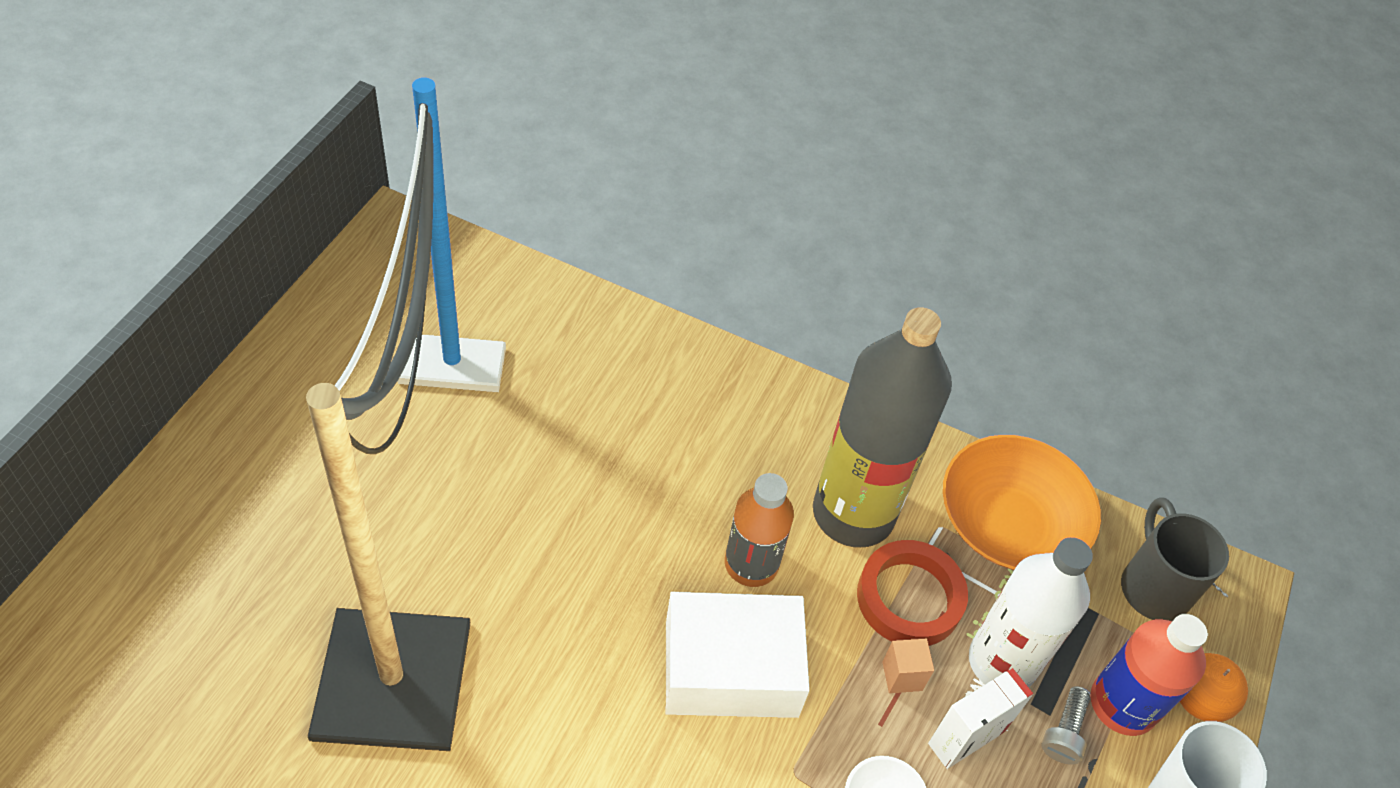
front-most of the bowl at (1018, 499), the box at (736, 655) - the box
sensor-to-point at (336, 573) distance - 4.1 ft
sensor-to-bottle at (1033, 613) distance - 3.7 ft
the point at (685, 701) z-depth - 3.8 ft
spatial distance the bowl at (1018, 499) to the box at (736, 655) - 1.3 ft
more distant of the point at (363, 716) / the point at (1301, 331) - the point at (1301, 331)
